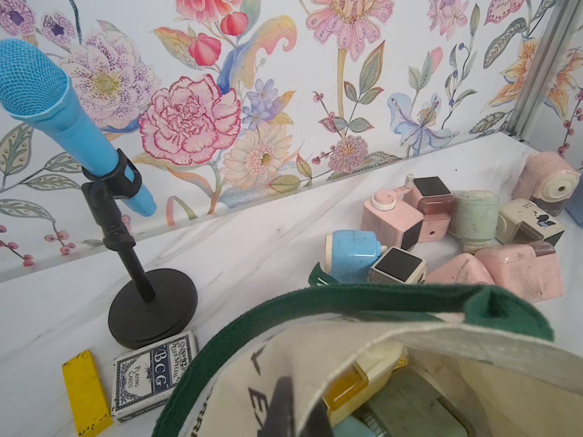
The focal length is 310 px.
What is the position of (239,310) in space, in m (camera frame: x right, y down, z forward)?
(-0.070, 0.114, 0.413)

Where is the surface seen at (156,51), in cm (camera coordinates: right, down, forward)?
(-17.8, -20.6, 41.5)

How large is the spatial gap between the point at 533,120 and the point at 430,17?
0.411m

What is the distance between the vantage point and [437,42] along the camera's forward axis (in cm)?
56.0

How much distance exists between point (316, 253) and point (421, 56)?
395 millimetres

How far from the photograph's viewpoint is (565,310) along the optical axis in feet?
1.258

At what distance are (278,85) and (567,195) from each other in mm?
477

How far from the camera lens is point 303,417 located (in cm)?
7.5

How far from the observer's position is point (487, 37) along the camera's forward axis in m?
0.592

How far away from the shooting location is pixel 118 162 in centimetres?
32.1

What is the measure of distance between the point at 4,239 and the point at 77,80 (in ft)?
0.886

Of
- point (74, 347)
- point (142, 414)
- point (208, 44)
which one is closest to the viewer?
point (142, 414)

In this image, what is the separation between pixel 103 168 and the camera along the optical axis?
1.003 feet

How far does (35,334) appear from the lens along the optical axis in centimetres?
40.5

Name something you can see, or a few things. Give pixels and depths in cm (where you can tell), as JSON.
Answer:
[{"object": "blue microphone", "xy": [53, 108], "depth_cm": 23.3}, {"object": "dark green strap", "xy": [338, 296]}, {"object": "card deck", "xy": [152, 372], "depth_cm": 34.2}, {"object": "flat yellow bar", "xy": [86, 397], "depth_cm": 33.4}, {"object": "sage green sharpener", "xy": [420, 434], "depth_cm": 23.5}]

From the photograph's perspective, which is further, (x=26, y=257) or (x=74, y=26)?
(x=26, y=257)

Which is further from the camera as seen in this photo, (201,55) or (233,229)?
(233,229)

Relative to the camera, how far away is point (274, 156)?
0.565 m
